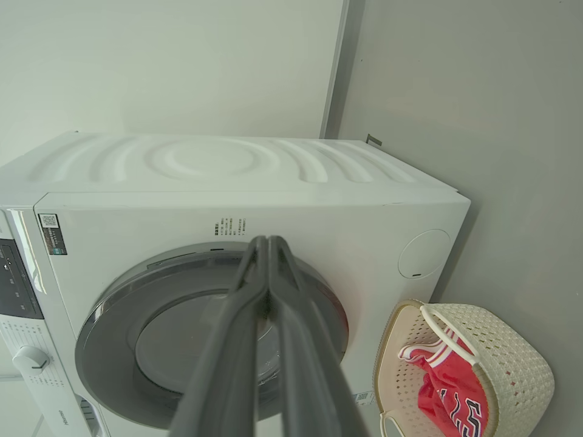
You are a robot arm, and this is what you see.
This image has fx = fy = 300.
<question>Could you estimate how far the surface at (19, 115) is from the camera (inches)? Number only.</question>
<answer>31.2</answer>
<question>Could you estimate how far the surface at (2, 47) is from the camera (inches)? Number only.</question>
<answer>28.5</answer>
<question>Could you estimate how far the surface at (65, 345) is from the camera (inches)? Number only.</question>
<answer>17.4</answer>
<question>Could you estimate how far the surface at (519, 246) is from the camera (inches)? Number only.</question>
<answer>18.6</answer>
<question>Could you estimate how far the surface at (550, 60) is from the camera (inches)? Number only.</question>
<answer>17.9</answer>
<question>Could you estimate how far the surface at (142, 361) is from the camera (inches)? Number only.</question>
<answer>20.7</answer>
